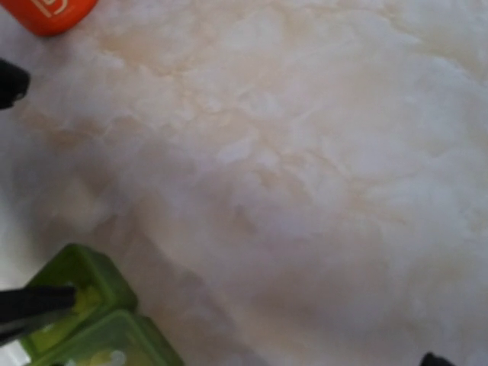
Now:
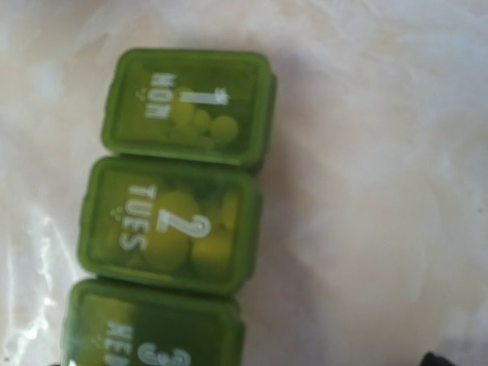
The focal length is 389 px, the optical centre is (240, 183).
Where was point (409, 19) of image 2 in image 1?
[373, 175]
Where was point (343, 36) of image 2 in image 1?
[317, 202]
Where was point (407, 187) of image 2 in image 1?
[383, 330]
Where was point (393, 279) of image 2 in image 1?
out of view
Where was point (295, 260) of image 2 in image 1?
out of view
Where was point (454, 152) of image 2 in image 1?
[421, 293]
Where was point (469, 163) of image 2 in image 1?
[436, 300]
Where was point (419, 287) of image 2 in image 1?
out of view
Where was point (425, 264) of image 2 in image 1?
out of view
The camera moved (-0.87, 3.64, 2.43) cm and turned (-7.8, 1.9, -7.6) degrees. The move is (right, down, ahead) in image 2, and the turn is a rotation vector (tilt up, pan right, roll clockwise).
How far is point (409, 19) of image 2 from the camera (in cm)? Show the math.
Same point in image 1: (373, 175)
Lens distortion: too large to triangulate
Estimated depth ≈ 11.2 cm
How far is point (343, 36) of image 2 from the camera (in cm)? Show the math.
Same point in image 1: (317, 202)
Lens distortion: too large to triangulate
Estimated depth ≈ 11.4 cm
